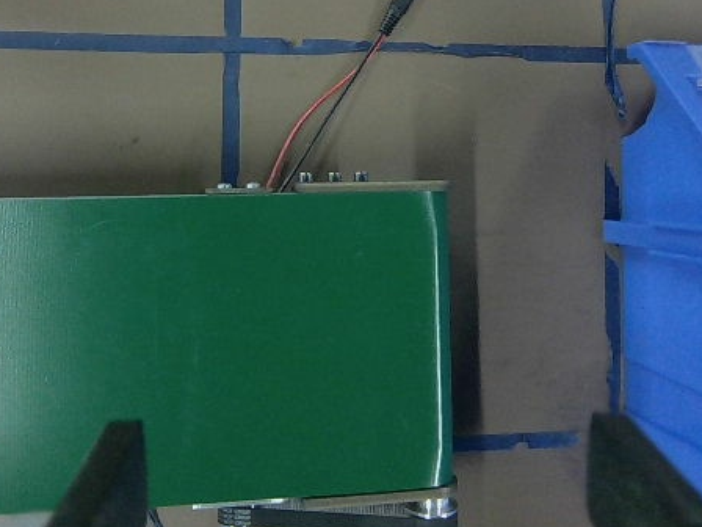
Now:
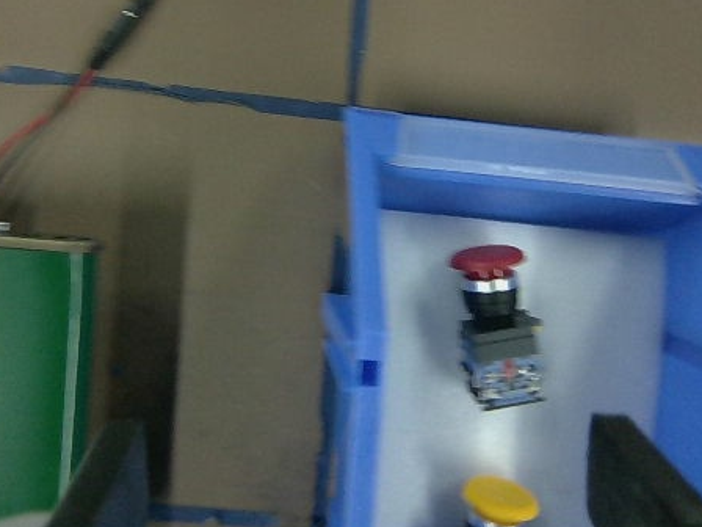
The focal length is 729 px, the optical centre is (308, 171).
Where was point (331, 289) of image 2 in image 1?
[606, 217]
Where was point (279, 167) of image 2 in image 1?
[551, 111]
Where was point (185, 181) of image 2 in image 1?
[470, 131]
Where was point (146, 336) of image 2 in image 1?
hidden
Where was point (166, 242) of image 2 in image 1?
[458, 189]
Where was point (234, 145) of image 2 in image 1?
[510, 94]
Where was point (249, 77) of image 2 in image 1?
[518, 31]
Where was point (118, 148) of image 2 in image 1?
[408, 106]
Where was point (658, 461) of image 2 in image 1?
on the gripper
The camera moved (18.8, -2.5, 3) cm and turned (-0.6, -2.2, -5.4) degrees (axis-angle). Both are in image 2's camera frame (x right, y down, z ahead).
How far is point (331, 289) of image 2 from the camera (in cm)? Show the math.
Same point in image 1: (606, 217)
Lens distortion: small
With the camera's turn undone = (606, 217) rotated by (0.6, 2.2, 5.4) degrees = (633, 240)
Disparity in x = 633 - 331 = 302 px
Pixels from centre = 633 - 308 = 325 px
Depth = (focal length * move right - pixels from centre * move ahead) / disparity = (729 * 18.8 - 325 * 3) / 302 = (13705.2 - 975) / 302 = 12730.2 / 302 = 42.2 cm
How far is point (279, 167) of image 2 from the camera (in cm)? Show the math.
Same point in image 1: (551, 111)
Lens distortion: small
With the camera's turn undone = (551, 111) rotated by (0.6, 2.2, 5.4) degrees = (588, 127)
Disparity in x = 588 - 279 = 309 px
Pixels from centre = 588 - 308 = 280 px
Depth = (focal length * move right - pixels from centre * move ahead) / disparity = (729 * 18.8 - 280 * 3) / 309 = (13705.2 - 840) / 309 = 12865.2 / 309 = 41.6 cm
